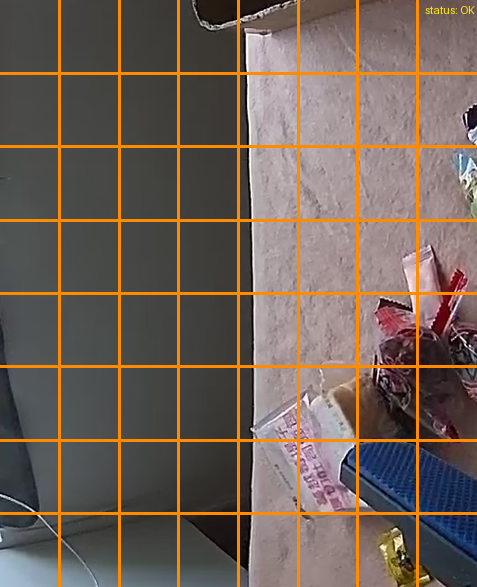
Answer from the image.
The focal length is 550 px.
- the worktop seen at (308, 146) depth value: 38.3 cm
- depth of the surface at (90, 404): 83.9 cm
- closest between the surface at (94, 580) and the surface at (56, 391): the surface at (94, 580)
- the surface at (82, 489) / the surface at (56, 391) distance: 18.1 cm
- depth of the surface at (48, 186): 76.3 cm
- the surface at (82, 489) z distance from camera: 84.8 cm
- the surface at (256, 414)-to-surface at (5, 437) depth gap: 29.7 cm
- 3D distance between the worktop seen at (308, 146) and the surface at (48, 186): 50.4 cm
